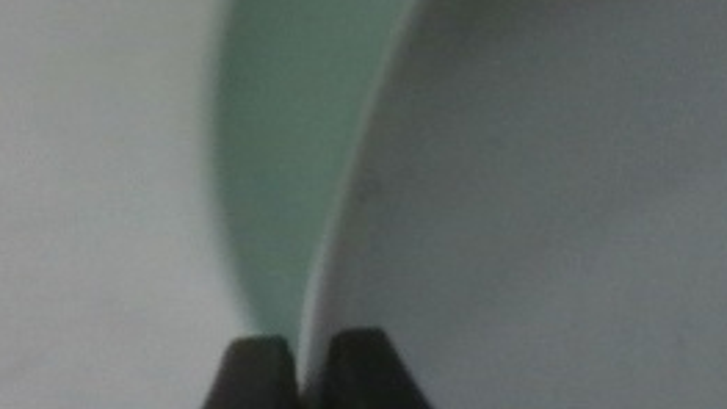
Operator: What depth does the camera see the green bowl @ (349,31) at, in millimeters? Answer in JSON.
Robot: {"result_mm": 271}
Operator: what depth is the surface at (678,247) at
I need it in millimeters. Answer in JSON.
Robot: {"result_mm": 156}
Operator: Estimate the true distance between the surface at (203,208) and the green bowl @ (349,31). I need it in millimeters. Answer in JSON.
Robot: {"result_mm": 50}
Operator: Estimate the camera's range to the surface at (219,164). I need it in millimeters. Answer in JSON.
Robot: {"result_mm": 258}
Operator: At what distance from the camera does the surface at (203,208) appear, in millimeters? Answer in JSON.
Robot: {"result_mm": 260}
Operator: Can you tell how far the surface at (134,388) is from the camera, in millimeters? Answer in JSON.
Robot: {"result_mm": 252}
Operator: Could you tell me how far apart the surface at (219,164) and the surface at (56,75) really are, in millimeters? Answer in JSON.
Robot: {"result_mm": 38}
Operator: Determine the distance from the surface at (678,247) to the surface at (186,175). I need it in millimeters. Answer in JSON.
Robot: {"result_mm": 128}
